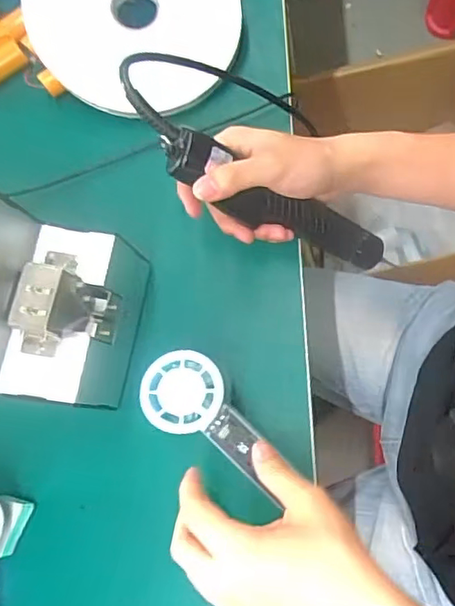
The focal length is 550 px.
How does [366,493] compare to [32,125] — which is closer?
[32,125]

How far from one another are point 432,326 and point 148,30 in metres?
0.404

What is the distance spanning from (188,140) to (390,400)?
357 mm

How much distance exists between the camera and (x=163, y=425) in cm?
40.5

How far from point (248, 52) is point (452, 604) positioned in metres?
0.574

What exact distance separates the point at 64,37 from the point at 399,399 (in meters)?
0.470

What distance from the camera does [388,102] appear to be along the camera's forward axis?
1000mm

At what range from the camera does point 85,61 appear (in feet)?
1.692

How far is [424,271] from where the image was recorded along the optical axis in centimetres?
80.7

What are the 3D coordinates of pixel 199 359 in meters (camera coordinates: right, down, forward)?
(-0.015, 0.040, 0.407)

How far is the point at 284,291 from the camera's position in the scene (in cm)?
47.8

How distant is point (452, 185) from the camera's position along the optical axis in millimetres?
426

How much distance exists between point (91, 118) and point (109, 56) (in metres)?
0.056

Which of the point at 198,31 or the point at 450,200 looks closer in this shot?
the point at 450,200

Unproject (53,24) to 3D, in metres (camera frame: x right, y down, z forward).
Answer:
(-0.140, -0.239, 0.514)

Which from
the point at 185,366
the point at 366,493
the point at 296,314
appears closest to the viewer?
the point at 185,366

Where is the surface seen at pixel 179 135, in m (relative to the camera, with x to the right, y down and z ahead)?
(-0.029, -0.118, 0.403)

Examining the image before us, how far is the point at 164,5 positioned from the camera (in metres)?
0.508

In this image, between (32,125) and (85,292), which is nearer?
(85,292)

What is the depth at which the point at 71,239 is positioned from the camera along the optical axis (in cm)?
42.7

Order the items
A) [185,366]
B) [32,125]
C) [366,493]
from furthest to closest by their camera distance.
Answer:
[366,493] → [32,125] → [185,366]

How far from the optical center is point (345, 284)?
2.078ft

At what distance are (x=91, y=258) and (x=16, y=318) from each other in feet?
0.207
